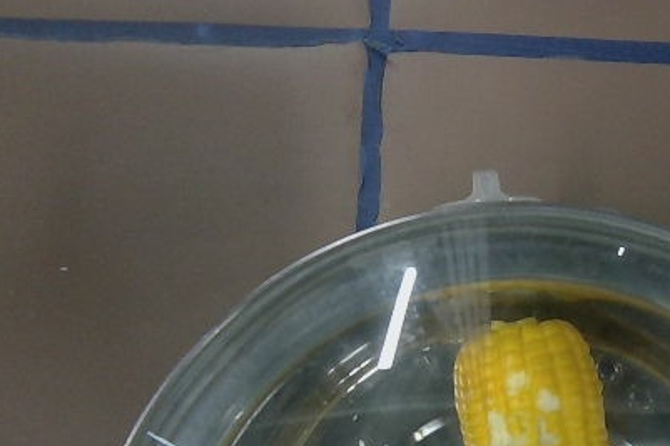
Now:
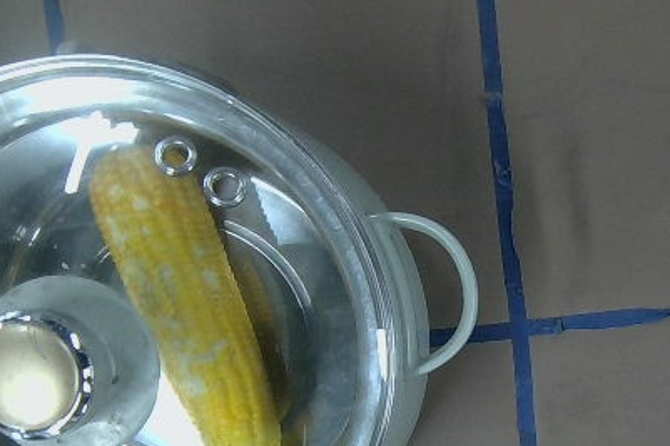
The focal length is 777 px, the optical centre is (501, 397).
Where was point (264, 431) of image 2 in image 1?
out of view
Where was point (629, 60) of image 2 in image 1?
out of view
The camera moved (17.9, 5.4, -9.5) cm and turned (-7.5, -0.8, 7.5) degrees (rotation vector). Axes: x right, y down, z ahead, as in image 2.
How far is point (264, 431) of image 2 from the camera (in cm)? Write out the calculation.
In image 1: out of view, so can't triangulate
Depth ≈ 38.2 cm
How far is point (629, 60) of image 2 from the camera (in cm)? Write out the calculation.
In image 1: out of view, so can't triangulate
Depth ≈ 43.3 cm
